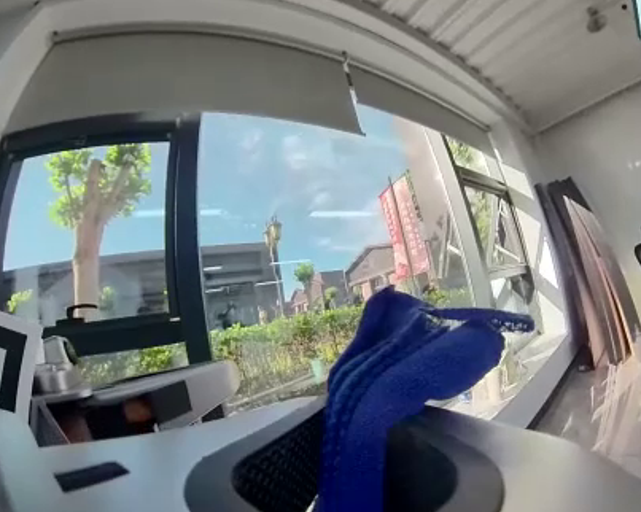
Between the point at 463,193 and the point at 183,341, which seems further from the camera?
the point at 463,193

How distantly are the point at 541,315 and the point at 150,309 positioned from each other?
2.84 meters

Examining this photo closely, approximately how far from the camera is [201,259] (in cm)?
83.0

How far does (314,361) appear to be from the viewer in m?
1.05

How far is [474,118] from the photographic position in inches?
77.29

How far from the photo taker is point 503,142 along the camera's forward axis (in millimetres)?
1968

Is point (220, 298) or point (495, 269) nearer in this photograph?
point (220, 298)

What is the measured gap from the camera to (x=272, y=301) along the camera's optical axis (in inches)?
40.19

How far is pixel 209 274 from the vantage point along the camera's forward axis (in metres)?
0.90

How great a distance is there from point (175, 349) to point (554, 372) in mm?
2383

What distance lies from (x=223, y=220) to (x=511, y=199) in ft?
8.23

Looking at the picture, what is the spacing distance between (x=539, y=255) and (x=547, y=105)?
1988mm

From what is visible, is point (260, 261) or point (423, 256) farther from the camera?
point (423, 256)

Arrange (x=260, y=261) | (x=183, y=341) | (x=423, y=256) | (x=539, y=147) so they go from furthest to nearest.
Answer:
(x=539, y=147)
(x=423, y=256)
(x=260, y=261)
(x=183, y=341)

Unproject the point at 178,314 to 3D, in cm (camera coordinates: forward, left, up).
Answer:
(74.8, 48.0, -18.6)

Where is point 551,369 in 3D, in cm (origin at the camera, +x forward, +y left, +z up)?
(117.4, -166.9, -80.7)

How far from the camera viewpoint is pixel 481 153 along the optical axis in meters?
1.97

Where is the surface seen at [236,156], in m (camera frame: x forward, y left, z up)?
(1.064, 0.390, 0.458)

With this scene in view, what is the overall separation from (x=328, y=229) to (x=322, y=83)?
2.776 ft

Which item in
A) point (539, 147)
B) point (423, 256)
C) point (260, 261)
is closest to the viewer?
point (260, 261)

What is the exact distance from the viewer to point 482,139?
1.98 metres

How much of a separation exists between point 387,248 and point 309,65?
1.19 meters

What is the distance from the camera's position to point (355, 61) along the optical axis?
4.536 feet
